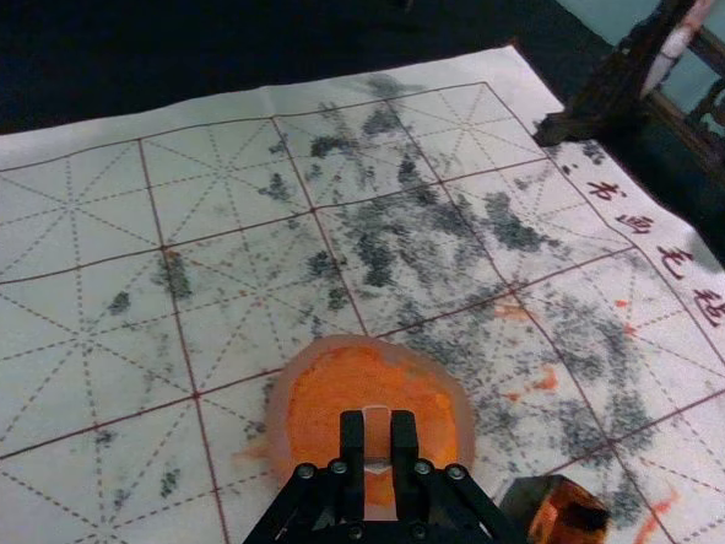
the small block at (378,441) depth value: 0.151m.
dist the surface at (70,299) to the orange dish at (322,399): 0.159m.
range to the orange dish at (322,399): 0.234m.
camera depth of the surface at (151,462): 0.229m.
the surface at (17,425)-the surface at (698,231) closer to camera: The surface at (17,425).
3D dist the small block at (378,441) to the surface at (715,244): 0.316m.
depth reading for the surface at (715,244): 0.340m.
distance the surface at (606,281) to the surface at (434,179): 0.134m.
